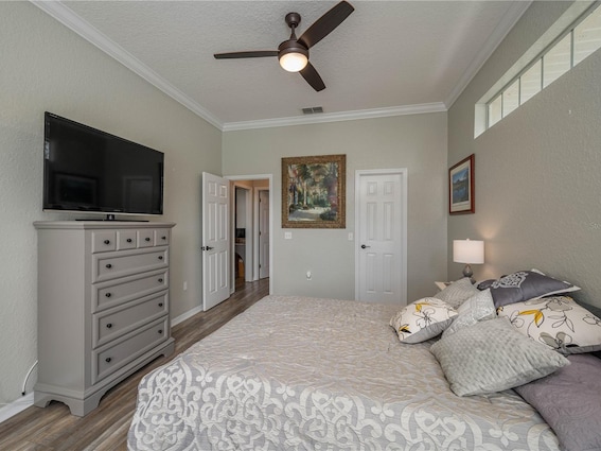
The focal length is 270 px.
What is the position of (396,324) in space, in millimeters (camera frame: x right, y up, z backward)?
(587, -605, -1686)

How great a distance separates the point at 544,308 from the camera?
134 centimetres

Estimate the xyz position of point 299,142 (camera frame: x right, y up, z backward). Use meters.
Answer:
(-0.03, 1.29, -4.21)

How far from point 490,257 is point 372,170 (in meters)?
1.95

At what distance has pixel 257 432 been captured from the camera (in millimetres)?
1138

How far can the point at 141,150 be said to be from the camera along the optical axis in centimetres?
242

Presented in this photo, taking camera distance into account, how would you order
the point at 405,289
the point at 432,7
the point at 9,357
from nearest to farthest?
the point at 9,357
the point at 432,7
the point at 405,289

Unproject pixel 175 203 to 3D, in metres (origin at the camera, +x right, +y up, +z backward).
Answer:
(-1.58, 0.28, -3.31)

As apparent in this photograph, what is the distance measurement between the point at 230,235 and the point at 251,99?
222cm

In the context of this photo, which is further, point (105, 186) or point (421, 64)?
point (421, 64)

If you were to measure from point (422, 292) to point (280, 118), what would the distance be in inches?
130

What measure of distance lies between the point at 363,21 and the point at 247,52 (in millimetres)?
971

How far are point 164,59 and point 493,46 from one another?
9.99ft

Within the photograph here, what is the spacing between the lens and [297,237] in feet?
14.0

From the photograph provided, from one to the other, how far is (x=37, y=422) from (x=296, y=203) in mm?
3447

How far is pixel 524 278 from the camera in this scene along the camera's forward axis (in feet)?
5.29

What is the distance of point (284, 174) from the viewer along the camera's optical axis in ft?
13.9

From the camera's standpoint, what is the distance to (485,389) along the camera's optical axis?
3.51ft

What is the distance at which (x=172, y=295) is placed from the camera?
3190 millimetres

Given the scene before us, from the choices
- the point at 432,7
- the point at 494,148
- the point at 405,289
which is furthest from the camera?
the point at 405,289

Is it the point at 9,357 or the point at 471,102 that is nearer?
the point at 9,357

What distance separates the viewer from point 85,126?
1.89 meters
